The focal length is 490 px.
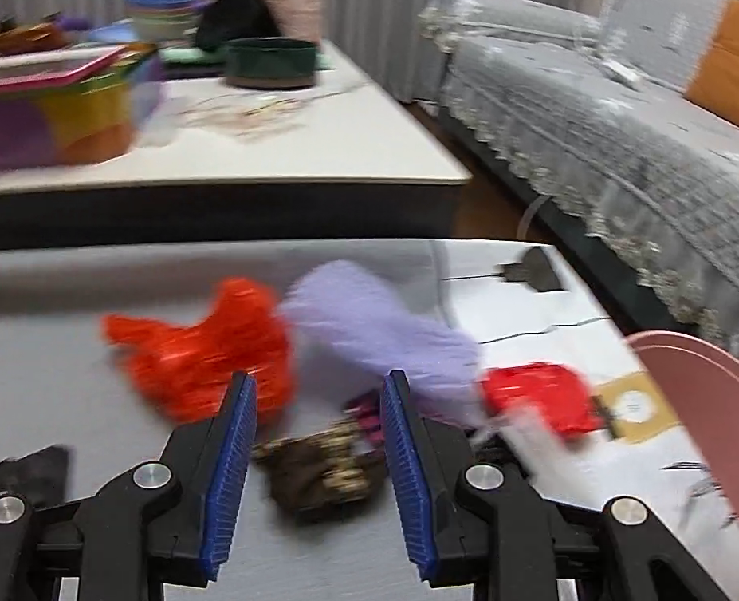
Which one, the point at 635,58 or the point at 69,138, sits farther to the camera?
the point at 635,58

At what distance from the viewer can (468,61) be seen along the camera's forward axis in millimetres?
1478

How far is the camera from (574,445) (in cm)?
30.6

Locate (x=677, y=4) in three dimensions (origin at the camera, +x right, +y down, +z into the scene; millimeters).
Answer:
(1136, -1004, 1256)

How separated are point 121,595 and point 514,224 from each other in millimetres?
1323

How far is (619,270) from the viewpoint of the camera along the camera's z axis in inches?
35.59

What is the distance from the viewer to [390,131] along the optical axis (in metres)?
0.50

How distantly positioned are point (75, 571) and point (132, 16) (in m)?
0.92

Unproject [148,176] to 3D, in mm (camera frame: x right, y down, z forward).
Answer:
(-174, -96, 351)

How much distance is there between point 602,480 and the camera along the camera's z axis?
0.928 ft

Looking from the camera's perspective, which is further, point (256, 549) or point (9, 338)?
point (9, 338)

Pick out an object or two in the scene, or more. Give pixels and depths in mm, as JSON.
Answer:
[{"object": "dark scrap", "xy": [25, 475], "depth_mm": 212}, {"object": "orange plastic bag", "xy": [209, 351], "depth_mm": 265}, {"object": "crumpled brown wrapper", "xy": [316, 467], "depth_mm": 244}, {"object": "colourful box", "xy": [25, 116], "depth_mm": 317}, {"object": "red wrapper", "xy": [540, 395], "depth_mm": 307}, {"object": "dark green tub", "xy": [273, 60], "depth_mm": 597}]

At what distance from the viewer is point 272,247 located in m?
0.38

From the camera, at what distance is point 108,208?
35.0cm

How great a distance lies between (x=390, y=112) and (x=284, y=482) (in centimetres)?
46.1

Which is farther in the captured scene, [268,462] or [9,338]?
[9,338]

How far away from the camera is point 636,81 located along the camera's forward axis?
110.9 cm

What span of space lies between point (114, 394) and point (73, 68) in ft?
0.89
